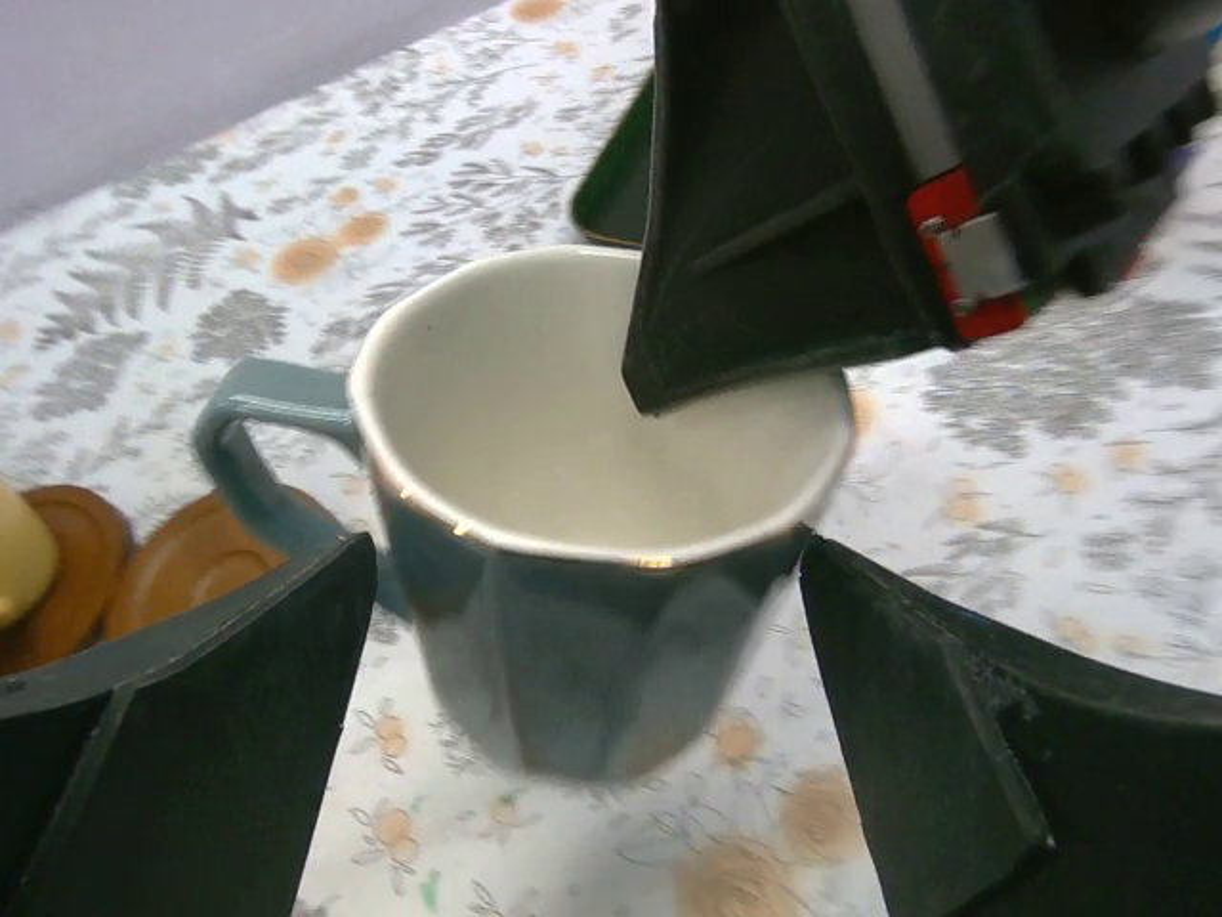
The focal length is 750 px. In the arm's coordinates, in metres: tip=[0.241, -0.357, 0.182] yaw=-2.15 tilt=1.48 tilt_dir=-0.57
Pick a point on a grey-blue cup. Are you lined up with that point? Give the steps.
Grey-blue cup: at (587, 558)
Where the gripper would land if lowered straight down: (639, 753)
Offset right in the picture ≈ 0.005 m, ignoring height (the point only appears left of the landing spot because of the viewpoint)
Offset up in the picture ≈ -0.022 m, ignoring height (the point only appears above the landing spot because of the viewpoint)
Picture right, in the arm's axes = (cos(yaw), sin(yaw)) = (cos(-2.15), sin(-2.15)) = (-0.547, -0.837)
Picture up, in the arm's axes = (-sin(yaw), cos(yaw)) = (0.837, -0.547)
Move = offset right × picture right + offset up × picture up = 0.005 × (-0.547, -0.837) + (-0.022) × (0.837, -0.547) = (-0.021, 0.008) m
Goal = tip + move = (0.241, -0.357) + (-0.021, 0.008) = (0.220, -0.349) m
Distance to move = √((-0.021)² + 0.008²) = 0.022 m
Lined up (within 0.02 m)? 0.022 ≥ 0.02, so no
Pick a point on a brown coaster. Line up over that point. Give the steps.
Brown coaster: at (90, 530)
Where the gripper would land if lowered straight down: (639, 753)
Offset right in the picture ≈ -0.261 m
Offset up in the picture ≈ 0.107 m
Picture right, in the arm's axes = (cos(yaw), sin(yaw)) = (cos(-2.15), sin(-2.15)) = (-0.547, -0.837)
Picture up, in the arm's axes = (-sin(yaw), cos(yaw)) = (0.837, -0.547)
Move = offset right × picture right + offset up × picture up = -0.261 × (-0.547, -0.837) + 0.107 × (0.837, -0.547) = (0.232, 0.160) m
Goal = tip + move = (0.241, -0.357) + (0.232, 0.160) = (0.473, -0.197) m
Distance to move = √(0.232² + 0.160²) = 0.282 m
Lined up before the move (within 0.02 m)? 0.282 ≥ 0.02, so no
